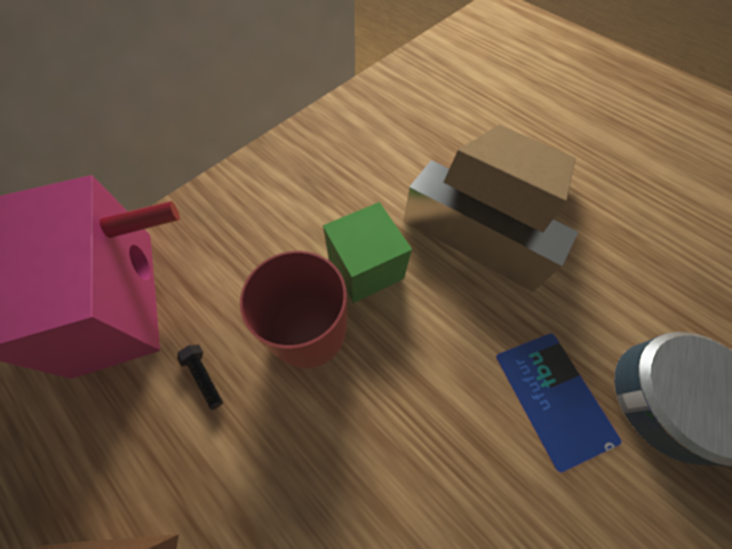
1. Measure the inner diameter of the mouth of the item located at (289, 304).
2.4 in
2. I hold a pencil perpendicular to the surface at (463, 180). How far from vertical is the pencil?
64 degrees
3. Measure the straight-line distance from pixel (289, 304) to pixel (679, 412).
10.9 in
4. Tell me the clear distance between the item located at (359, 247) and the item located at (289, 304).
0.4 in
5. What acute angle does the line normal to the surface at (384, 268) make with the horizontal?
1 degree
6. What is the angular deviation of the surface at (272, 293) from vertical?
3 degrees
